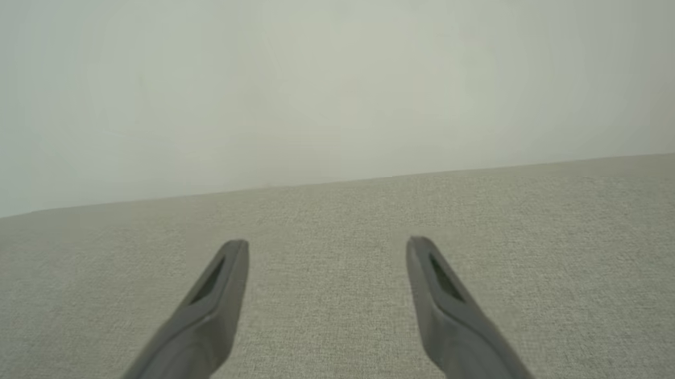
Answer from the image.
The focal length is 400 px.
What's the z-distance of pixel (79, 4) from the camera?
~0.57 m
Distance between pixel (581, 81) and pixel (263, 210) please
~0.45 m
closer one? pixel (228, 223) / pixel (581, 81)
pixel (228, 223)
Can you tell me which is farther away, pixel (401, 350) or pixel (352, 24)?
pixel (352, 24)
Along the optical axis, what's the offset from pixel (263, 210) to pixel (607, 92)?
~0.11 m
